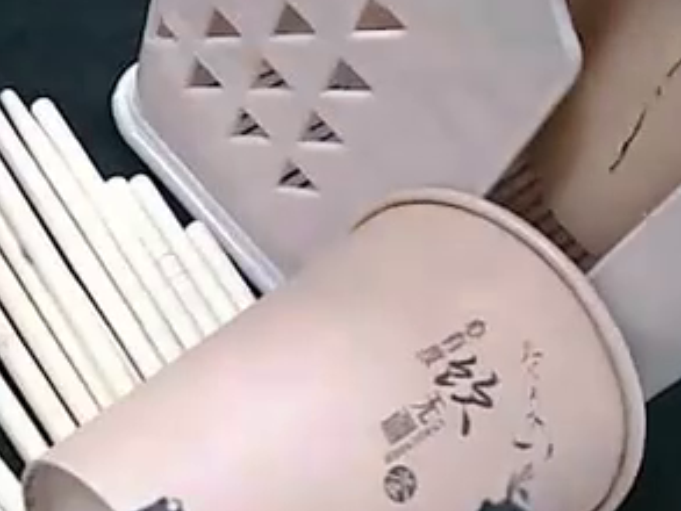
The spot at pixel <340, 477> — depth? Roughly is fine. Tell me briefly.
Somewhere near 16cm.
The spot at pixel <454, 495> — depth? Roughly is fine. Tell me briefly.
Somewhere near 16cm.
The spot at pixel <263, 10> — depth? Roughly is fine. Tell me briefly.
Somewhere near 21cm.
